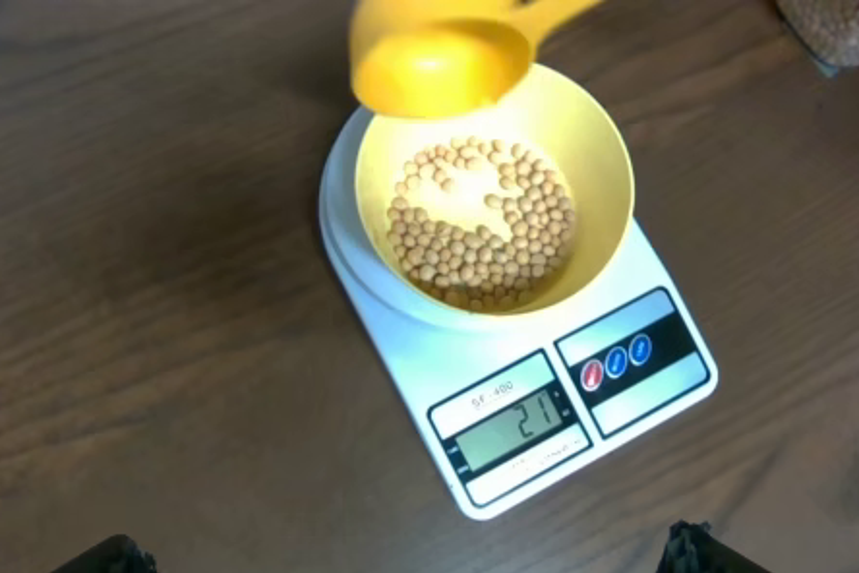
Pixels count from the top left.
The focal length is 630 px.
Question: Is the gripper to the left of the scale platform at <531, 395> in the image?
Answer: Yes.

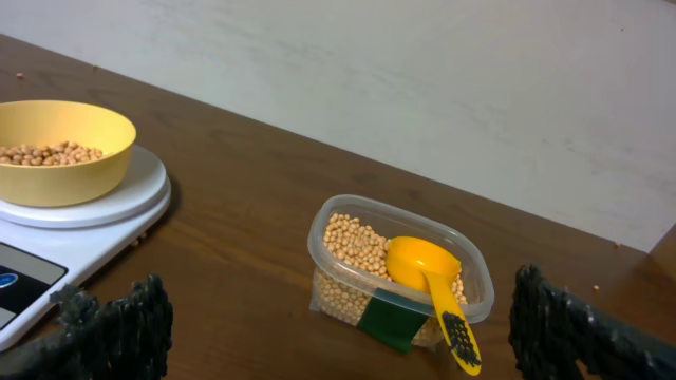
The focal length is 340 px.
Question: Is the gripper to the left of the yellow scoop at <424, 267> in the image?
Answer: Yes.

